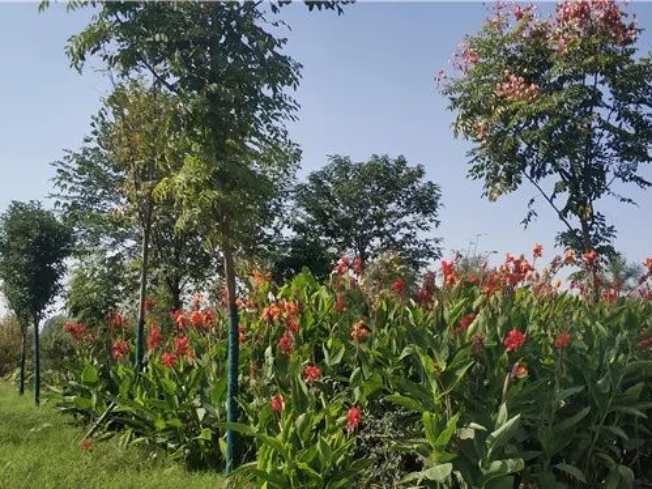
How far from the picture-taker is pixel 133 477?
14.1 feet

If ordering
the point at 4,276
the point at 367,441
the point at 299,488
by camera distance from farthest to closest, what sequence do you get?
the point at 4,276 → the point at 367,441 → the point at 299,488

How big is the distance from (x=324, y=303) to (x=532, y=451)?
221 centimetres

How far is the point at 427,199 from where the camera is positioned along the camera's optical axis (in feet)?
66.4

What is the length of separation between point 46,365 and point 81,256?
622 centimetres

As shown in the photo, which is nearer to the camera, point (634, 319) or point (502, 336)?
point (502, 336)

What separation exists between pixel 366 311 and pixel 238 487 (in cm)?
174

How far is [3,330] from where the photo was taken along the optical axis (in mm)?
16667

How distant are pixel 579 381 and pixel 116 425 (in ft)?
12.8

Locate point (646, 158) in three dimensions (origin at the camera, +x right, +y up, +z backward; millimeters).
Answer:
(5608, 1499, -11611)

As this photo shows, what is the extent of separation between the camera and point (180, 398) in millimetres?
4955

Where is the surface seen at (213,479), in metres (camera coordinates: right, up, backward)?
(-0.73, -1.52, -4.37)

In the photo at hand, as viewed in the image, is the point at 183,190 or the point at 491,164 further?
the point at 491,164

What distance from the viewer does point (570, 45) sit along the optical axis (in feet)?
37.5

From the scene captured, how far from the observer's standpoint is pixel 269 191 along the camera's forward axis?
5.02 meters

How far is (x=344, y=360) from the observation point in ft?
15.0

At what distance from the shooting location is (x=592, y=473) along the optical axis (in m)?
3.89

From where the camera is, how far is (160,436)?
4.92 meters

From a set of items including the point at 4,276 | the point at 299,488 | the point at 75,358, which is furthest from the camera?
the point at 4,276

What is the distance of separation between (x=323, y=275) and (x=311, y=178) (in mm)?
6023

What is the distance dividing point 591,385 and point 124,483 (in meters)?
2.85

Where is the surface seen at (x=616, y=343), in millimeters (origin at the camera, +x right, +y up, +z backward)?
(1800, -612, -4117)

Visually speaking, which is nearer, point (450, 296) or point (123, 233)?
point (450, 296)
